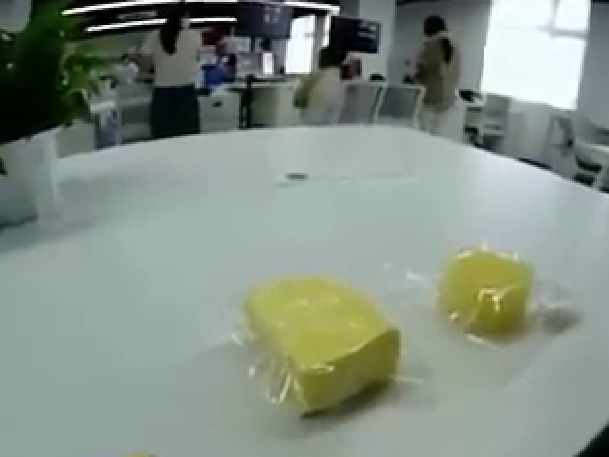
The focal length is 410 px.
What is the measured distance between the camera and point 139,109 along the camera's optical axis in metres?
2.981

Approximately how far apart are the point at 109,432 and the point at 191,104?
281.2 centimetres

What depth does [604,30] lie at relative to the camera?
360.2 centimetres

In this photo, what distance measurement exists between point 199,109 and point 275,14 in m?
1.232

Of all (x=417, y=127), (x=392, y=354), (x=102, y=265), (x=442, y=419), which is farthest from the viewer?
(x=417, y=127)

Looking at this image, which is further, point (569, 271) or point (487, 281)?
point (569, 271)

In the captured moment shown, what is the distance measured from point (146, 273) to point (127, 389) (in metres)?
0.164

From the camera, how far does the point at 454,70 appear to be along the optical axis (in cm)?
354.3

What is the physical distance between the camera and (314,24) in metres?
6.211

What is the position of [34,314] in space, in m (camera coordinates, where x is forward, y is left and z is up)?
(0.316, 0.255, -0.068)

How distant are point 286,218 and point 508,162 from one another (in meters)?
0.745

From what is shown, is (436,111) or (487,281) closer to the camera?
(487,281)

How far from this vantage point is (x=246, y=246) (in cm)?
44.9

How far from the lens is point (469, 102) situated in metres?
4.416

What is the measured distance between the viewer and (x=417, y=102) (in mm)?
3117

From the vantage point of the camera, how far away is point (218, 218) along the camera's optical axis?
52.6cm

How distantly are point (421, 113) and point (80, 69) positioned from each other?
138.26 inches

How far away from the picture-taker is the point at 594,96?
388.8 cm

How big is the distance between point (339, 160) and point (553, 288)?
0.558 metres

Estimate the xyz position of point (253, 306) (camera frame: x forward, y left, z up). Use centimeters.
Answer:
(26.3, 3.3, -5.0)

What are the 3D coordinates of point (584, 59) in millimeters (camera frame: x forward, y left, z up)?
(3907, -3289, 2235)

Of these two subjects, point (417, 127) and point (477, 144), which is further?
point (477, 144)

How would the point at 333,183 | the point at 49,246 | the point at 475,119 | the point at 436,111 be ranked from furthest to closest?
the point at 475,119
the point at 436,111
the point at 333,183
the point at 49,246
